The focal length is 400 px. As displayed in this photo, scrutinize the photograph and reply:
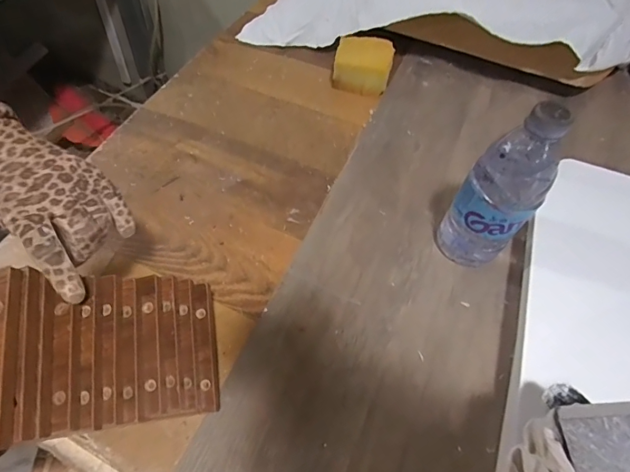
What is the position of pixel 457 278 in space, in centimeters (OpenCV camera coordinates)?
(16.1, 4.8, 47.2)

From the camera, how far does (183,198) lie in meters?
0.505

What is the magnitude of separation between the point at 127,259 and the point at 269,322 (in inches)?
7.15

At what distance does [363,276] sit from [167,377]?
0.234m

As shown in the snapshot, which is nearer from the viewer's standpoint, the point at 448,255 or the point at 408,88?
the point at 448,255

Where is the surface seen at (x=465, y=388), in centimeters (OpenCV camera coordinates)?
(14.3, 14.6, 40.0)

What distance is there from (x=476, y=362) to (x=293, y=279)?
203mm

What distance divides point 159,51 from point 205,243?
1277mm

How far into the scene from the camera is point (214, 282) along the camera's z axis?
44.4cm

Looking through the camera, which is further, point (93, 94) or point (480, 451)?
point (93, 94)

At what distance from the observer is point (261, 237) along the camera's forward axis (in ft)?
1.589

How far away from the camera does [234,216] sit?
49.8cm

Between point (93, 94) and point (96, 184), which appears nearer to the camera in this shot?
point (96, 184)

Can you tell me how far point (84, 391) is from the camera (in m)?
0.279

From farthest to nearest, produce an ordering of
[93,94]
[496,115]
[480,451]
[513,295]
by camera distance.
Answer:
1. [93,94]
2. [496,115]
3. [513,295]
4. [480,451]

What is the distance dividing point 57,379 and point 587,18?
777 millimetres

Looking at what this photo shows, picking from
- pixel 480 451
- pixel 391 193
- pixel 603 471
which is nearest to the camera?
pixel 603 471

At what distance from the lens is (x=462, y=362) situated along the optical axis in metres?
0.415

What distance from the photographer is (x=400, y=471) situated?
35.4cm

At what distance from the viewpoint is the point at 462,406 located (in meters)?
0.390

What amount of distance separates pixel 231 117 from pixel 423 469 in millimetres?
499

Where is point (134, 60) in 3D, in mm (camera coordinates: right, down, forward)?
(-721, -698, 1550)

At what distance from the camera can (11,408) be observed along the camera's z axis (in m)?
0.237
